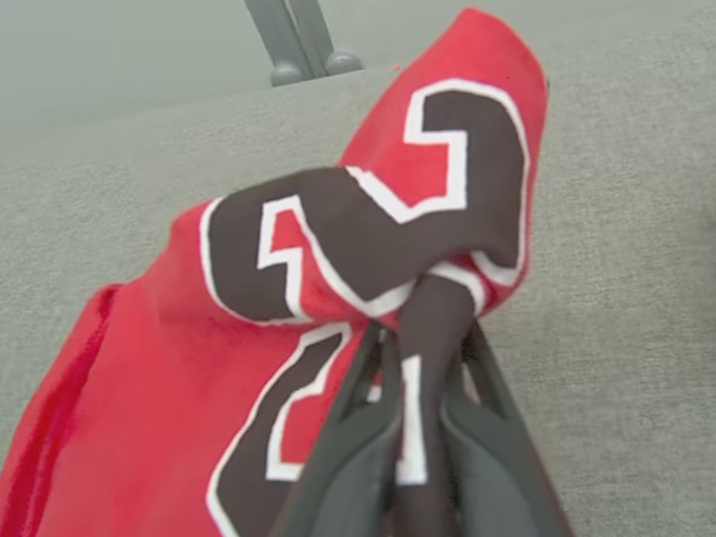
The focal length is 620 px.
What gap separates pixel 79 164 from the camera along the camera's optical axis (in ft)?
1.39

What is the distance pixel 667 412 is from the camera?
0.19 meters

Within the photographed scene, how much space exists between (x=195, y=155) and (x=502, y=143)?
0.31 m

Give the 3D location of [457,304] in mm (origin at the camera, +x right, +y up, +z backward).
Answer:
(15, -6, -92)

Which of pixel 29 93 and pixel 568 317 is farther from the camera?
pixel 29 93

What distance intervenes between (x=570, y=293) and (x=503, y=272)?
0.15 m

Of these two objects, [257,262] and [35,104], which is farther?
[35,104]

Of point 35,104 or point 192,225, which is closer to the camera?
point 192,225

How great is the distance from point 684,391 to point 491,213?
14.3cm

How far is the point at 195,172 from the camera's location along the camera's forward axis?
1.212ft

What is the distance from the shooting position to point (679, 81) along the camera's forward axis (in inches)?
12.02

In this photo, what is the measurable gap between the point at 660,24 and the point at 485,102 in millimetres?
320

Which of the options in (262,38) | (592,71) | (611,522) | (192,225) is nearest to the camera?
(192,225)

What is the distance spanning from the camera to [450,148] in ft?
0.32

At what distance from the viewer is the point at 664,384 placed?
199 mm

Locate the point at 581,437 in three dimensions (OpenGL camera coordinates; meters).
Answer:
(0.074, -0.056, -0.197)

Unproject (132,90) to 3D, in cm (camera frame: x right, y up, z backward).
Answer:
(-27.5, 21.8, -77.9)

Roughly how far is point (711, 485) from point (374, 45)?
2.023 feet

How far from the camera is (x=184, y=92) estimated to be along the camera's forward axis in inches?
30.22

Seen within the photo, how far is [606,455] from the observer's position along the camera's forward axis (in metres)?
0.19

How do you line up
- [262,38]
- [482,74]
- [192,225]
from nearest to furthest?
[482,74] → [192,225] → [262,38]

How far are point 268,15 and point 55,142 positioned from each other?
0.32 metres

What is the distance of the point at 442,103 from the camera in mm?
104
